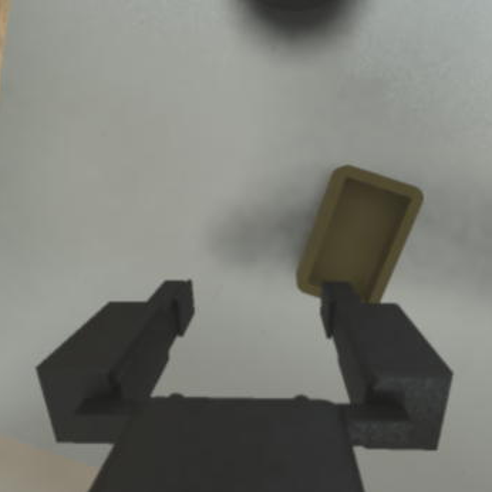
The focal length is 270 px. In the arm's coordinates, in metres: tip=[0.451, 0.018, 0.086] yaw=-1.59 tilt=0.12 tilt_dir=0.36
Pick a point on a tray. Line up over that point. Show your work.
Tray: at (359, 232)
Spot straight below the gripper: (265, 264)
Error right in the picture ≈ 0.068 m
Error up in the picture ≈ 0.026 m
Picture right, in the arm's axes = (cos(yaw), sin(yaw)) = (cos(-1.59), sin(-1.59)) = (-0.019, -1.000)
Picture up, in the arm's axes = (-sin(yaw), cos(yaw)) = (1.000, -0.019)
Move = error right × picture right + error up × picture up = 0.068 × (-0.019, -1.000) + 0.026 × (1.000, -0.019) = (0.025, -0.068) m
Goal = tip + move = (0.451, 0.018) + (0.025, -0.068) = (0.476, -0.050) m
Distance to move = √(0.025² + (-0.068)²) = 0.072 m
Lined up before moving (within 0.02 m)? 0.072 ≥ 0.02, so no
